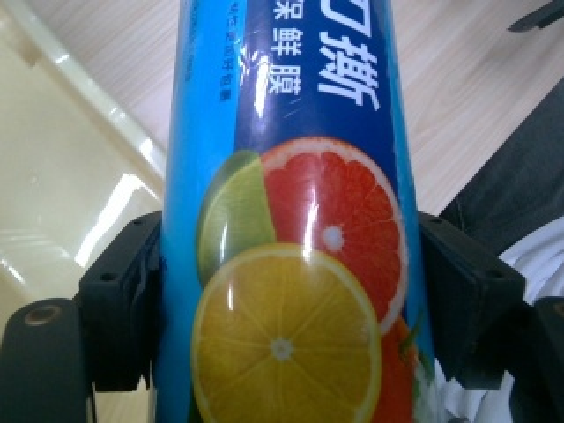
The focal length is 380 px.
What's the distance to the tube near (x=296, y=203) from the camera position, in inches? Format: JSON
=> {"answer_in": 2.7}
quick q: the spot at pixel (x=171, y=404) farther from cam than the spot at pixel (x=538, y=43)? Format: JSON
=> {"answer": false}
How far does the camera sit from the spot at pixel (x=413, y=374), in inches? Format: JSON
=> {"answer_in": 2.8}
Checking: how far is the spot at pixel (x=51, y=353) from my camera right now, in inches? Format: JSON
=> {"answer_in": 2.1}
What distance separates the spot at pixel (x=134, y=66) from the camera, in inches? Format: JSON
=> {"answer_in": 12.4}
